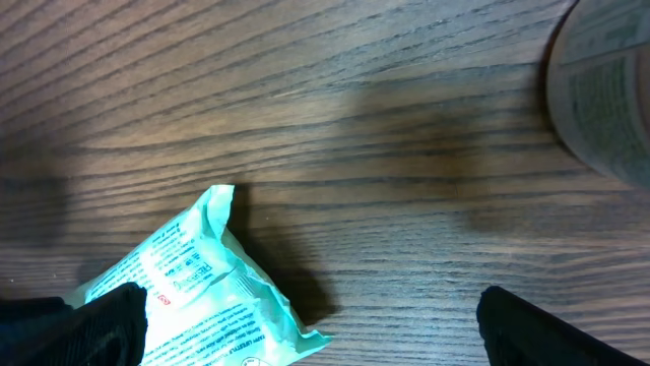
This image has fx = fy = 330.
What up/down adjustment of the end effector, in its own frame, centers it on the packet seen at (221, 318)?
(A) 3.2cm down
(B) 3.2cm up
A
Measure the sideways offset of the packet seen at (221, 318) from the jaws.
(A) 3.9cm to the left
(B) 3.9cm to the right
A
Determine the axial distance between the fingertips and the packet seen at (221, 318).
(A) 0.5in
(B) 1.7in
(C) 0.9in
C
